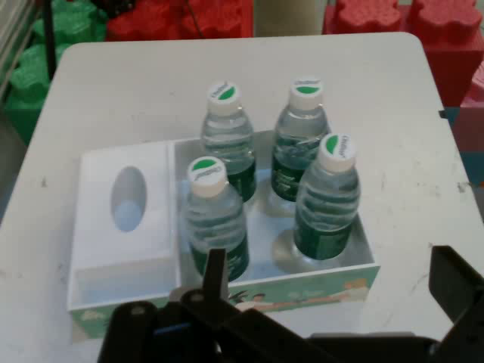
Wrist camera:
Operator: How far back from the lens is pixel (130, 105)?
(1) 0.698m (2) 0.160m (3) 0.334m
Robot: 1
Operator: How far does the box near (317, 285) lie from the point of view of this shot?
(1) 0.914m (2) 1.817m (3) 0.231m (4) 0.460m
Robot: 4
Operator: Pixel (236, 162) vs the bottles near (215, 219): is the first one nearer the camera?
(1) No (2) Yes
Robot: 1
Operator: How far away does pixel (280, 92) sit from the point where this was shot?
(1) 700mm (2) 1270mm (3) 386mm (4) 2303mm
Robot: 1
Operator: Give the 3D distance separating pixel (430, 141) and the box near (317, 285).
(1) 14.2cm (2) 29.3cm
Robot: 2
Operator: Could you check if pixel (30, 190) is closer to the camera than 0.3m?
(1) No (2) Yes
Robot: 1
